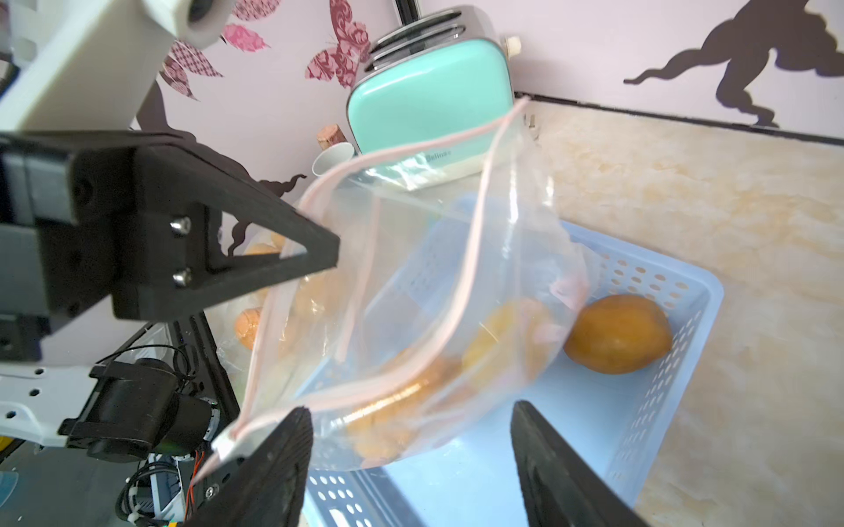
### What do the fingertips have to move, sideways, up/down and forward/back, to reach the basket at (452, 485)?
3.8 cm to the right, 22.4 cm down and 9.8 cm forward

